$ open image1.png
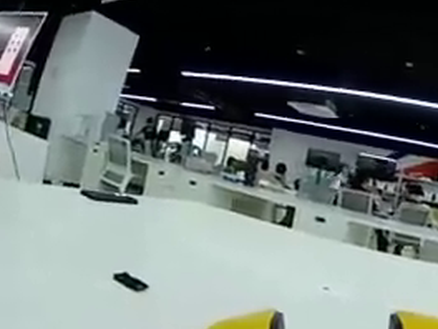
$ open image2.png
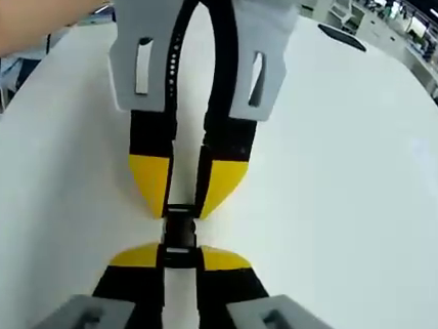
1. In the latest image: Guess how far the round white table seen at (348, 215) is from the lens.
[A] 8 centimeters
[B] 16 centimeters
[B]
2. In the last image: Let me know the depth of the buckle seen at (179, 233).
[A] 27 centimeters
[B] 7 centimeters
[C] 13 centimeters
[C]
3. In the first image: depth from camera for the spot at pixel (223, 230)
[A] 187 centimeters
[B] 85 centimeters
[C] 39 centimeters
[B]
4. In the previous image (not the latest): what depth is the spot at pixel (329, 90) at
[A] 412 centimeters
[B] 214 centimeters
[A]
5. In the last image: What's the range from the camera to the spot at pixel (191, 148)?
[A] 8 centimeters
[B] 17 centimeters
[B]
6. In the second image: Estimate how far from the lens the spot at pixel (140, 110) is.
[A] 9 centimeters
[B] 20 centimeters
[A]
